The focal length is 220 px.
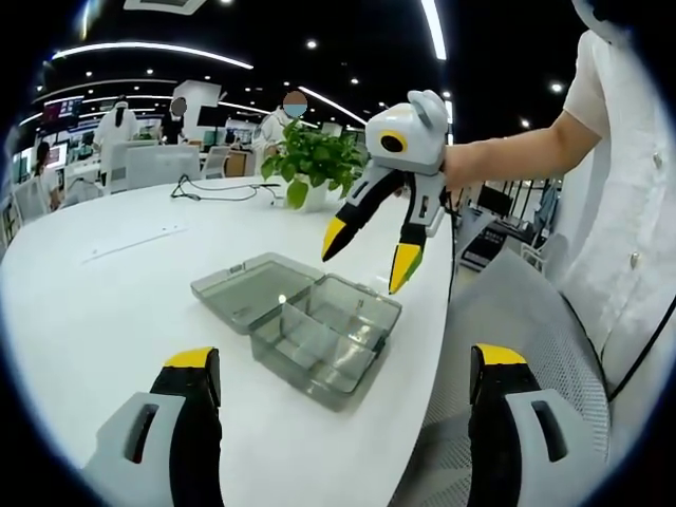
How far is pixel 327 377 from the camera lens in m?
0.207

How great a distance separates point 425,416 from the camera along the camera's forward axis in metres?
0.190

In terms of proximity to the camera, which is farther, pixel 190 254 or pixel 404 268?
pixel 190 254

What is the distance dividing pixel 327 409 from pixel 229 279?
0.213m

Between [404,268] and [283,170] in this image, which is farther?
[283,170]

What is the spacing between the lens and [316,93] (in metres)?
4.258

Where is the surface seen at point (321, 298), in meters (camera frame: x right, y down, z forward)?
(-0.030, 0.065, 0.312)

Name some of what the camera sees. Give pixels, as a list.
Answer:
- box (317, 331)

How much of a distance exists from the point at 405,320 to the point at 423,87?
4611 mm

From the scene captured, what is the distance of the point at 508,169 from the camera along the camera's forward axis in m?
0.229

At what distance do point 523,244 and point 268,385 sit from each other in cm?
278.5

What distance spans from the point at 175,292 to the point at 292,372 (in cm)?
21.6

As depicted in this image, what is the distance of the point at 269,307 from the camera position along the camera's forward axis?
0.251 meters

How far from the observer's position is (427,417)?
18.8cm

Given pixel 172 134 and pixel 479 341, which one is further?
pixel 172 134

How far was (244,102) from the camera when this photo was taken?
4.292m

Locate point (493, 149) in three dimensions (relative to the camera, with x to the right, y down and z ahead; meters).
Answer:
(0.200, -0.137, 0.222)

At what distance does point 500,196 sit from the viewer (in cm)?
268.6
